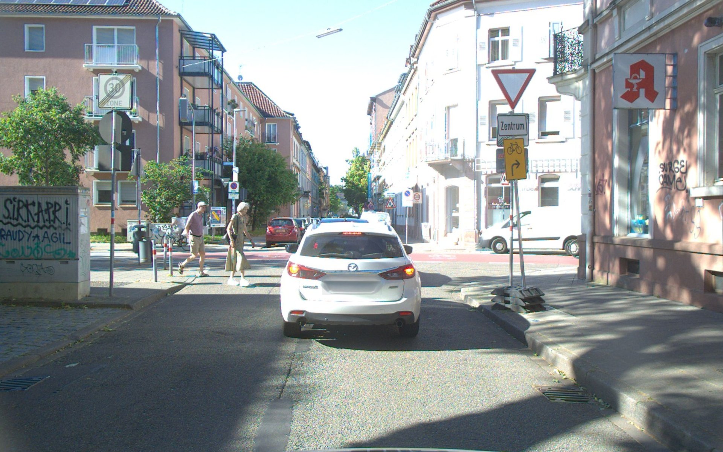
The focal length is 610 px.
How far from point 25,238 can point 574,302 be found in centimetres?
929

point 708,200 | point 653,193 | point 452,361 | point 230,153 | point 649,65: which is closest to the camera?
point 452,361

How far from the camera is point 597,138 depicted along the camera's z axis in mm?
12526

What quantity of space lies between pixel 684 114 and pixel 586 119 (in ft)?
11.9

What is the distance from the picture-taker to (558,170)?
2978 cm

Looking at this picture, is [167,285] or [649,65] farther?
[167,285]

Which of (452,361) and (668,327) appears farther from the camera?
(668,327)

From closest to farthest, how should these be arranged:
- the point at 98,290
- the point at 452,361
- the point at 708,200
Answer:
the point at 452,361, the point at 708,200, the point at 98,290

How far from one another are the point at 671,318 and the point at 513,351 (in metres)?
2.33

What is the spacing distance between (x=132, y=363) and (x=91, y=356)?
0.80 meters

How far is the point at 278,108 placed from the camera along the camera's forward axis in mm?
72114

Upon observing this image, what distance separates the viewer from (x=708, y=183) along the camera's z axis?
8790mm

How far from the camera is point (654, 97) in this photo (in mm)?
9511

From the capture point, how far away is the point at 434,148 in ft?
116

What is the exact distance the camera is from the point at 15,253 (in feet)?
34.2

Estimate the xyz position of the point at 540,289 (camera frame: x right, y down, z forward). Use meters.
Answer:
(3.31, 1.23, 11.66)

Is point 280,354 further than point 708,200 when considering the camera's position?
No

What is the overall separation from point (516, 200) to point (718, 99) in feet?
72.0

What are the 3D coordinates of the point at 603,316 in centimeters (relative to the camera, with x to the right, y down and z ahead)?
(323, 123, 832)

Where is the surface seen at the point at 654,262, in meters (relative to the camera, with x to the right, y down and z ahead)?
(4.79, 0.64, 10.13)

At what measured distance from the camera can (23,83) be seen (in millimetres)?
34436

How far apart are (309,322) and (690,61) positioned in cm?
685

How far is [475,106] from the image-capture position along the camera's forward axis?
31.1 metres
